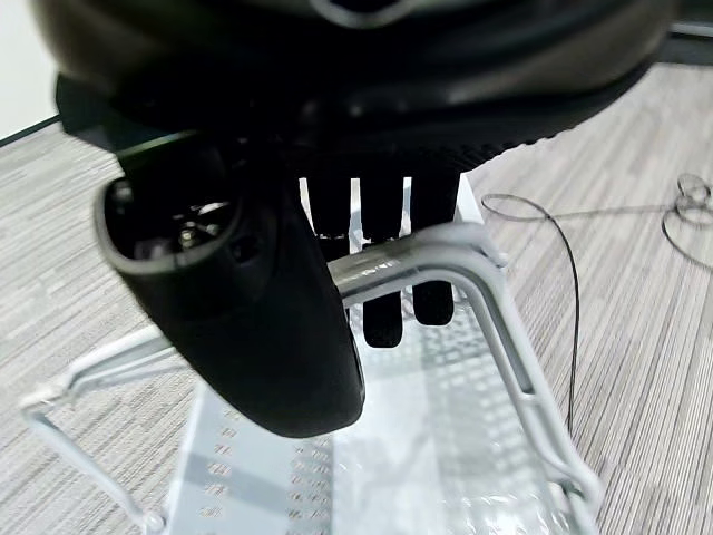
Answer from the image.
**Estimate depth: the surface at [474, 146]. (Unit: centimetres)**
It's 6.0 cm away.

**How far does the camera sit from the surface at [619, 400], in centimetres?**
62.5 cm.

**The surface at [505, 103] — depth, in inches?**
Somewhere near 2.0 in.

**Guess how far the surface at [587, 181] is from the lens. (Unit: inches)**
Around 42.3 in.

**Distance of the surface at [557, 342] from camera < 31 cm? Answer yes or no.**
no

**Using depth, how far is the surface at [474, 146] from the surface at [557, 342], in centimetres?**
About 81.0 cm, straight-line.

